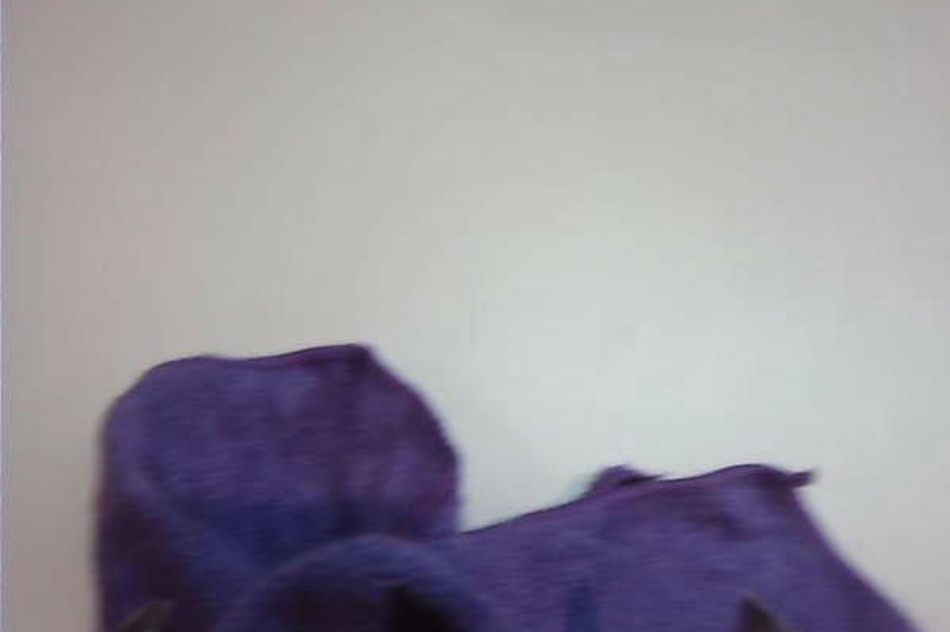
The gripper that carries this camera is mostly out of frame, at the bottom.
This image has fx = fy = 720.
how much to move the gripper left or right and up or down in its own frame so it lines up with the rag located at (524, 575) 9 mm to the right, 46 mm down
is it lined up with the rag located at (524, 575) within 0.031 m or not nope
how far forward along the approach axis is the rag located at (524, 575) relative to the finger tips 52 mm
